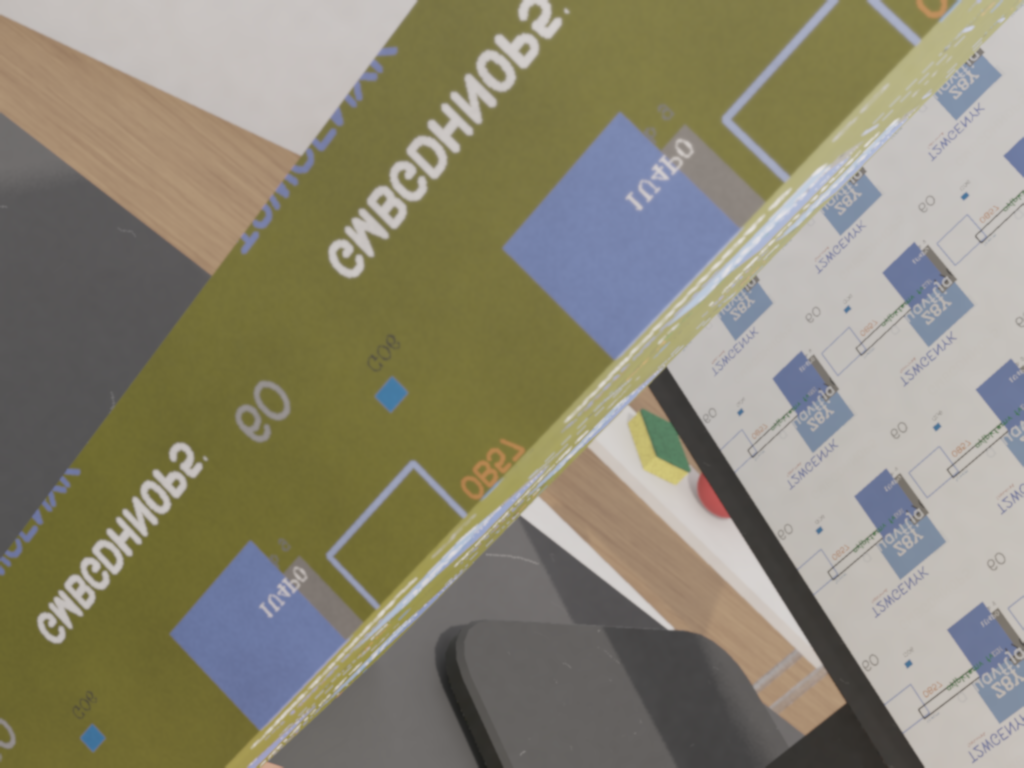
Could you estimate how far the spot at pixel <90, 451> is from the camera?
Around 236 mm.
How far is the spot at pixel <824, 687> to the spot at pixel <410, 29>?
Around 2709 mm.
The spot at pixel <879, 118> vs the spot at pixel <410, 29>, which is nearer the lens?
The spot at pixel <410, 29>.
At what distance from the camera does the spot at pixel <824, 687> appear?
Around 2756 mm.
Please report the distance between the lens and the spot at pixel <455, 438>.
Around 210 mm.
